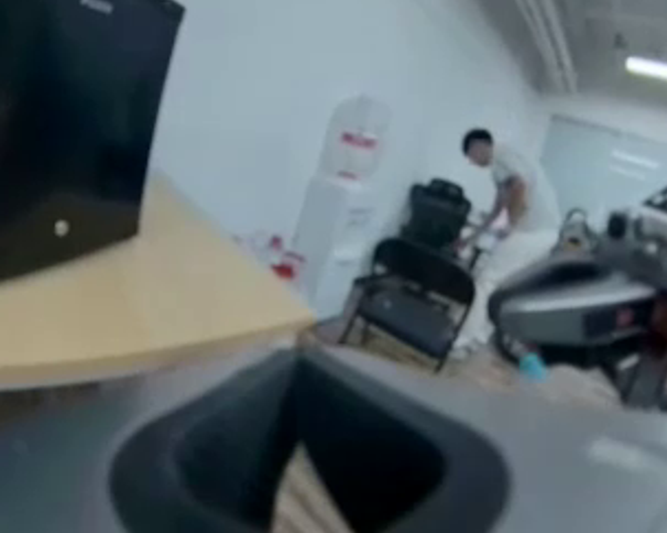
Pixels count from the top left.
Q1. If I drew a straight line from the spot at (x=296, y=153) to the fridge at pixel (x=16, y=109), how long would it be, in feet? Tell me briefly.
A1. I get 4.8 ft.

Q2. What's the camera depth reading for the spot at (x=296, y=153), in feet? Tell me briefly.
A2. It's roughly 5.4 ft from the lens.

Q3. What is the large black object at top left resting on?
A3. It is on a light wooden surface.

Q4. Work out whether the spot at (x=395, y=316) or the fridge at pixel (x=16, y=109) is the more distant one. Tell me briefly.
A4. It would be the spot at (x=395, y=316).

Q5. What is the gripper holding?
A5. Nothing that can be seen

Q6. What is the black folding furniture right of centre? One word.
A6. Chair

